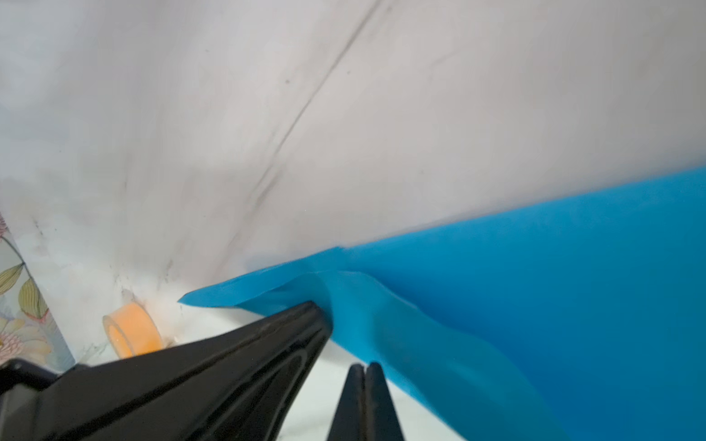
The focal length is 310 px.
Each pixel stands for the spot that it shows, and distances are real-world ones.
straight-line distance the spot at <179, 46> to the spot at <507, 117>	5 inches
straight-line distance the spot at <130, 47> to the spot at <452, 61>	6 inches
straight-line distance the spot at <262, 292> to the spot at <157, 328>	6 inches
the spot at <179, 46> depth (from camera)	5 inches
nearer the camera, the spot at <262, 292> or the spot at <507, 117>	the spot at <507, 117>
